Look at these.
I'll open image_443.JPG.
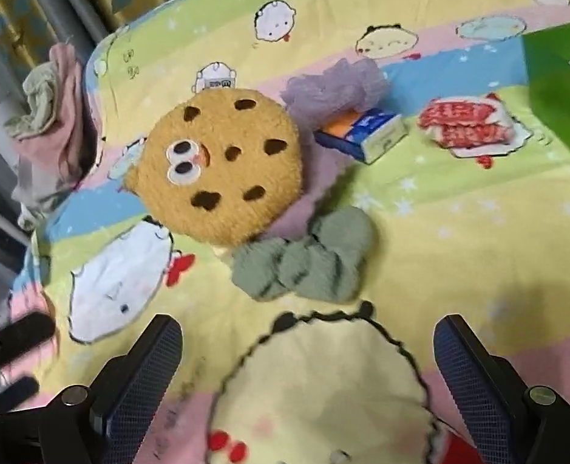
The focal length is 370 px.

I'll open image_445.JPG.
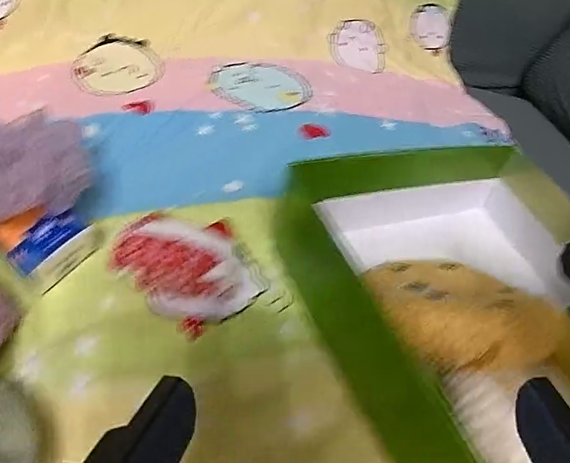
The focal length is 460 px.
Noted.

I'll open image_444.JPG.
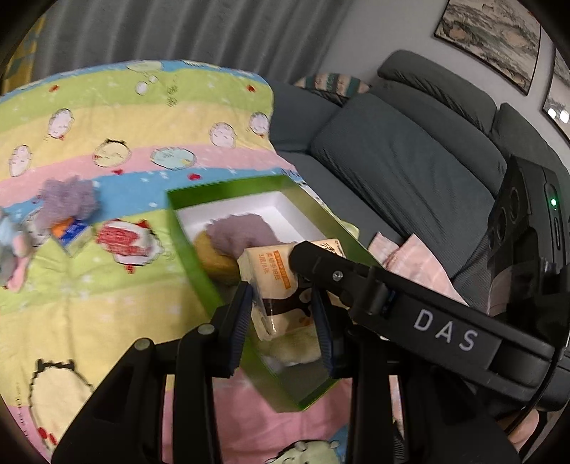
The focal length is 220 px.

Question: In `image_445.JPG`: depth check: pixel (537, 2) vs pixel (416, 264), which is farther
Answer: Pixel (537, 2)

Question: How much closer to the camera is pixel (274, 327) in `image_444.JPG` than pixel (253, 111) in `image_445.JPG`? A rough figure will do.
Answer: 30 cm

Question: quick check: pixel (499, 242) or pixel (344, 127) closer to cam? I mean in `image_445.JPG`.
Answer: Pixel (499, 242)

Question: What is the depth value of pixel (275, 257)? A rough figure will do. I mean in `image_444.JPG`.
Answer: 13 cm

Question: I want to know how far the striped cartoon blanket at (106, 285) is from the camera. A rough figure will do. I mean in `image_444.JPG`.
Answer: 19 cm

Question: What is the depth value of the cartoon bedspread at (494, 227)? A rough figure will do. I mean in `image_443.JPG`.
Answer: 21 cm

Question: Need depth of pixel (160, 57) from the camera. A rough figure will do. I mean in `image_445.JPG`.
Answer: 46 cm

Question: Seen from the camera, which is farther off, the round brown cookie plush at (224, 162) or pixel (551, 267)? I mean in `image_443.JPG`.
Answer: The round brown cookie plush at (224, 162)

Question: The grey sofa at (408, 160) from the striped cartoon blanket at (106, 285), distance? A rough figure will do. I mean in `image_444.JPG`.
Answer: 78 cm

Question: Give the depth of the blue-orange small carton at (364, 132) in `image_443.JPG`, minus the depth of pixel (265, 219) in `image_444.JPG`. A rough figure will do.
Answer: -7 cm

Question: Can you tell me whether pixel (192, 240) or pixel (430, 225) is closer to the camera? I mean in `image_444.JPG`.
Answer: Pixel (192, 240)

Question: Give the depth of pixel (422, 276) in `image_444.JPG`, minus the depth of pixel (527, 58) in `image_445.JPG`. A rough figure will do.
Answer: -25 cm

